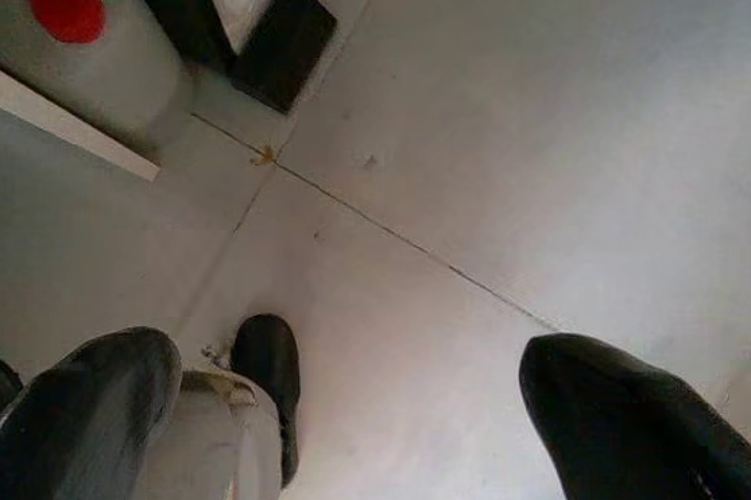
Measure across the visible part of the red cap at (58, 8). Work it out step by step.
Actual size: about 4.8 cm
Edge pixels: (31, 8), (104, 8)
Apparent size = 104 - 31 = 73 px
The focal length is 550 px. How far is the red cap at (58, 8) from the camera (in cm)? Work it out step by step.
Distance from the camera = focal length * actual size / apparent size = 550 * 4.8 / 73 = 36.2 cm
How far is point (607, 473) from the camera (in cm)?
7.7
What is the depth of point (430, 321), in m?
0.620
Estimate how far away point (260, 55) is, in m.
0.575
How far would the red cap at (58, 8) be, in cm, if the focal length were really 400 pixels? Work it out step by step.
Distance from the camera = focal length * actual size / apparent size = 400 * 4.8 / 73 = 26.3 cm
